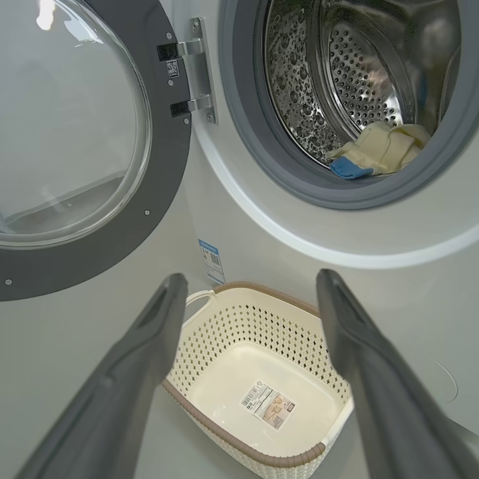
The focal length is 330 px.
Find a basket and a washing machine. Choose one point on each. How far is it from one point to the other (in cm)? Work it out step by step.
Basket: pixel (261, 391), depth ≈ 56.0 cm
Washing machine: pixel (77, 138), depth ≈ 42.3 cm
Gap across the image ≈ 46.1 cm
Depth gap = 56.0 - 42.3 = 13.7 cm
Distance = √(gap across the image² + depth gap²) = √(46.1² + 13.7²) = 48.1 cm
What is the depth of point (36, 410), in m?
0.581
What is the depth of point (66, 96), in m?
0.396
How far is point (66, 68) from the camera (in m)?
0.383
